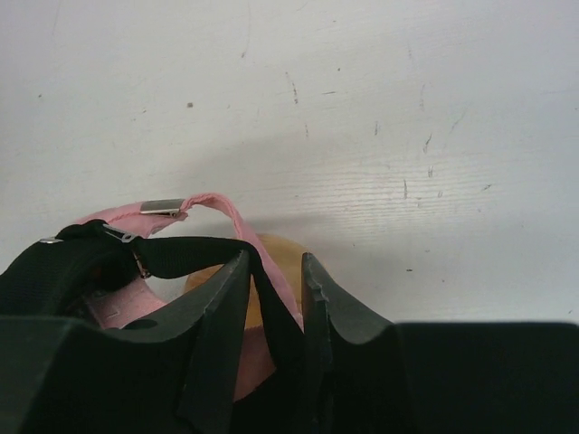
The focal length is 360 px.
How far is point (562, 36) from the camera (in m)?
0.270
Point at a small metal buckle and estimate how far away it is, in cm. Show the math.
Location: (147, 208)
Endpoints: (140, 207), (179, 207)
Size in the image = 179 - 140 = 39 px
Actual size ~ 2.2 cm
Depth = focal length * actual size / size in the image = 360 * 2.2 / 39 = 20.3 cm
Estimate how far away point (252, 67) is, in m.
0.343
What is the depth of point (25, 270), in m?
0.147
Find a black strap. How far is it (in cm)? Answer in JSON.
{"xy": [49, 276], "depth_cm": 14.7}
